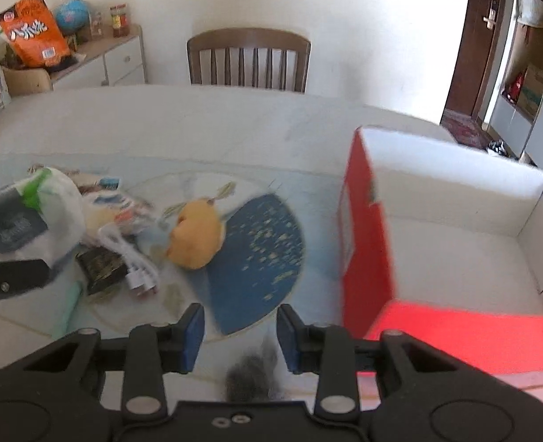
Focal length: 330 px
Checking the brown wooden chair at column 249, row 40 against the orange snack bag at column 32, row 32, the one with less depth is the orange snack bag.
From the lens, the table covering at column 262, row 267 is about 31.9 centimeters away.
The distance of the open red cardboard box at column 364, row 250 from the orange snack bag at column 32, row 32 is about 95.4 centimeters.
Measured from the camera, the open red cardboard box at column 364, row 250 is 24.3 centimeters away.
